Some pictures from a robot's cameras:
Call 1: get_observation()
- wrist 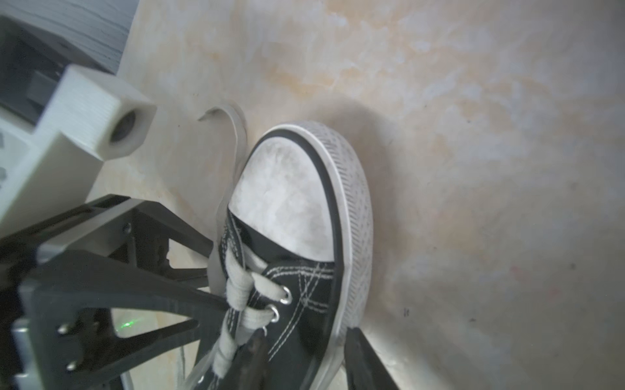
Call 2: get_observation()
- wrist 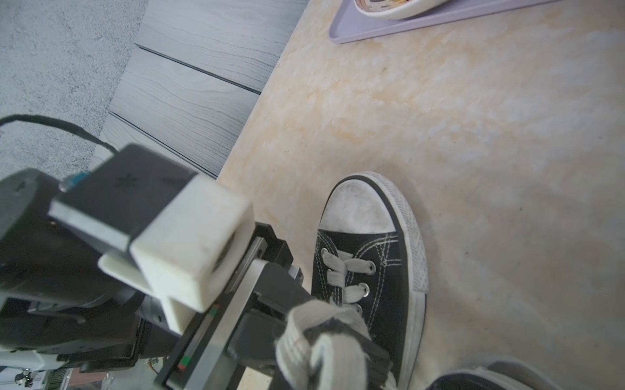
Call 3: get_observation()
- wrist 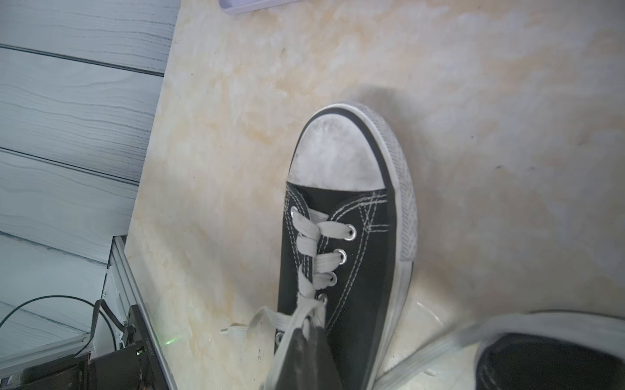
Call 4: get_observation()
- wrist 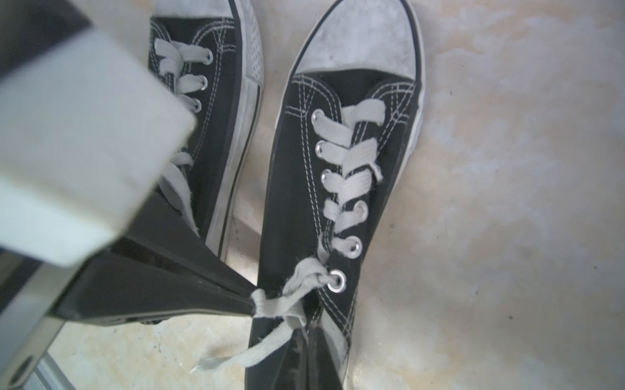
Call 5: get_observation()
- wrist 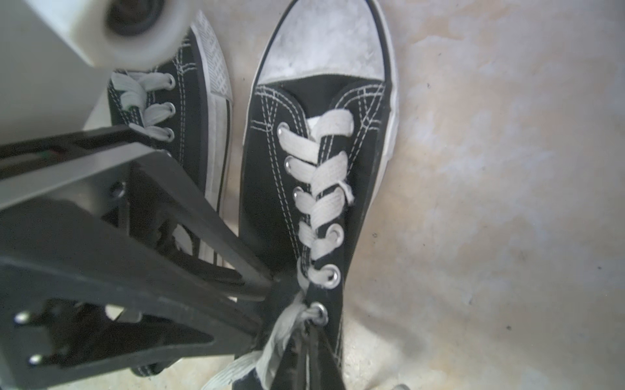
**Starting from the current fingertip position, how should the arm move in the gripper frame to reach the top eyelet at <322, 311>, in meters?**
Right: 0.005 m, up: 0.010 m, back: 0.000 m.

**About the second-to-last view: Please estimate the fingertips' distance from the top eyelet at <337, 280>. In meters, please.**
0.023 m.

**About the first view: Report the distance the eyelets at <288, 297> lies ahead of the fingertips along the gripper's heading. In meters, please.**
0.011 m.

